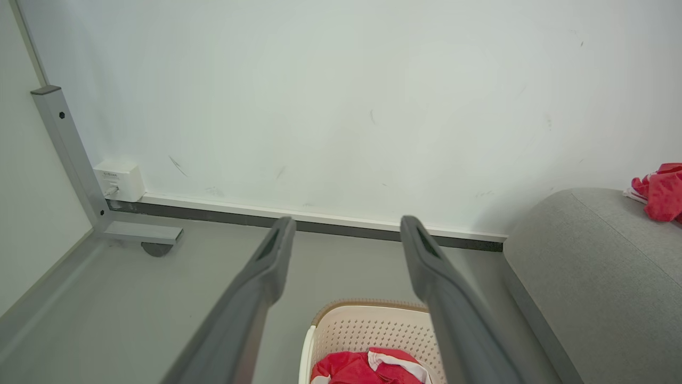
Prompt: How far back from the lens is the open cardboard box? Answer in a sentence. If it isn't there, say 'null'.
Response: null

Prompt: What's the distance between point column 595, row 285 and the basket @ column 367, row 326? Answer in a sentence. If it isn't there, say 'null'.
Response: I get 0.424 m.

